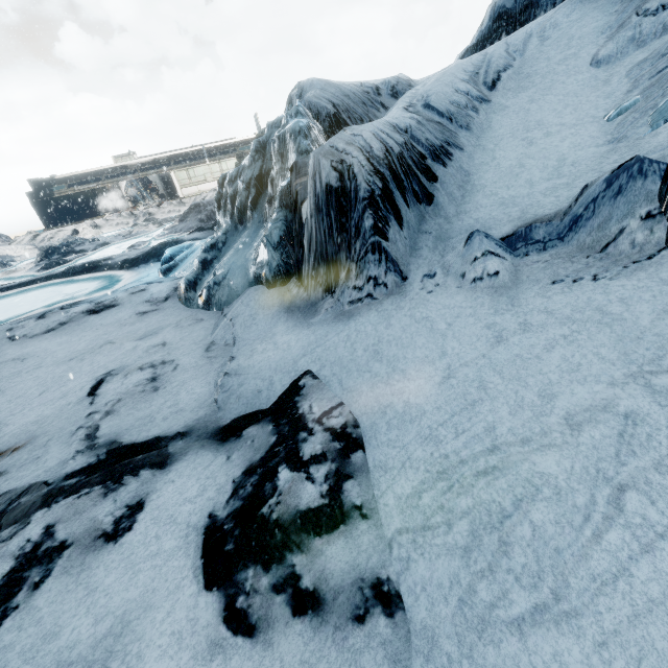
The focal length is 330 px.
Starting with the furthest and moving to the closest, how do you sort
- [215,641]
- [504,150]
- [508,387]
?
[504,150] > [508,387] > [215,641]

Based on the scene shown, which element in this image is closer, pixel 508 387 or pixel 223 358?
pixel 508 387

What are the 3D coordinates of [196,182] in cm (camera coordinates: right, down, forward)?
(-1528, -1691, 3719)

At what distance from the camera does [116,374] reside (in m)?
6.86

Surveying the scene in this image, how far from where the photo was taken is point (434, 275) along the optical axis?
15.9 ft

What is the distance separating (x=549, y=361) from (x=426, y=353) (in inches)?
49.9

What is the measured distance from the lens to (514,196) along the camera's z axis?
5.21 meters

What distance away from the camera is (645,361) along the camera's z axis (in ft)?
8.97

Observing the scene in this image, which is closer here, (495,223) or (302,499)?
(302,499)

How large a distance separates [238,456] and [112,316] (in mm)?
8760

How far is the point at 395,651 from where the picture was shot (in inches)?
89.8

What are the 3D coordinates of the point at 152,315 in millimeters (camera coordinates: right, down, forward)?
(-5346, -539, 9859)

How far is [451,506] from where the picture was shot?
2756mm

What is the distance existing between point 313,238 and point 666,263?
193 inches

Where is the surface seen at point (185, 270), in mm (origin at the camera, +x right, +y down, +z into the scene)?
(-5580, -2369, 12531)

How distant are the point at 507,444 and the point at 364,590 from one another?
1649 millimetres

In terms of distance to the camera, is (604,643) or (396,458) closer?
(604,643)

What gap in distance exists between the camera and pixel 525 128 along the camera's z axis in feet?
20.4

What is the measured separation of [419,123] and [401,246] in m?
2.88

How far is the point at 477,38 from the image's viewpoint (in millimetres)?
15711

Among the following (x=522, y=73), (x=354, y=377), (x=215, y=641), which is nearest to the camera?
(x=215, y=641)

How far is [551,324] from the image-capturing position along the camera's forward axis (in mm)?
3463

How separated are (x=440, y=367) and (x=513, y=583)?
203cm
